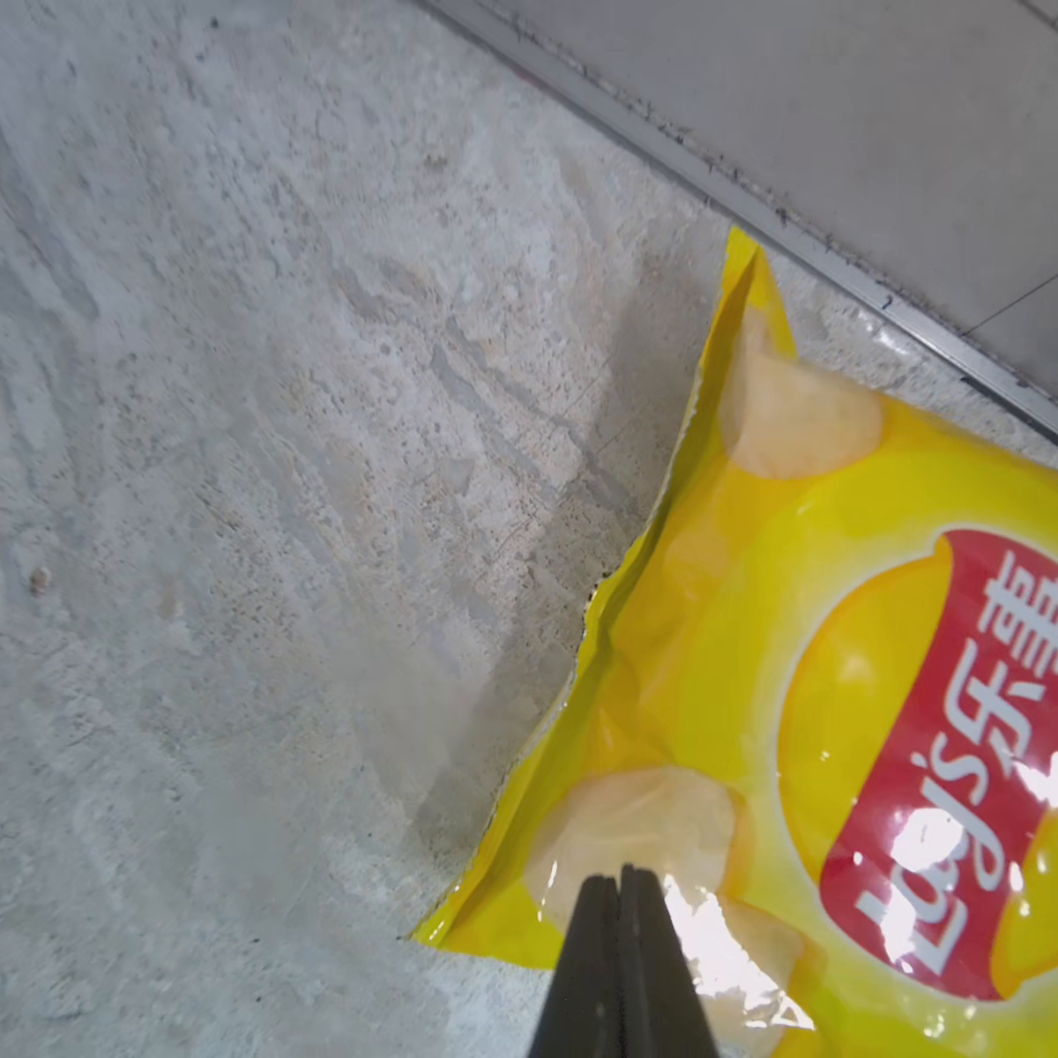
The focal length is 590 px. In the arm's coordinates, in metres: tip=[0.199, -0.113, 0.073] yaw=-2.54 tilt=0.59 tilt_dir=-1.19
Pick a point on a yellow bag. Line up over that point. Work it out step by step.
Yellow bag: pixel (956, 743)
Spot straight below the gripper: (586, 789)
Gap right in the image: about 0.062 m
Gap up in the image: about 0.021 m
Image right, in the arm's axes = (cos(yaw), sin(yaw)) = (cos(-2.54), sin(-2.54)) = (-0.824, -0.566)
Image up, in the arm's axes = (-sin(yaw), cos(yaw)) = (0.566, -0.824)
Move = gap right * image right + gap up * image up = 0.062 * (-0.824, -0.566) + 0.021 * (0.566, -0.824) = (-0.039, -0.052) m
Goal = tip + move = (0.199, -0.113) + (-0.039, -0.052) = (0.160, -0.165) m
Distance to move = sqrt((-0.039)^2 + (-0.052)^2) = 0.065 m
Already lined up (within 0.02 m)? 0.065 >= 0.02, so no
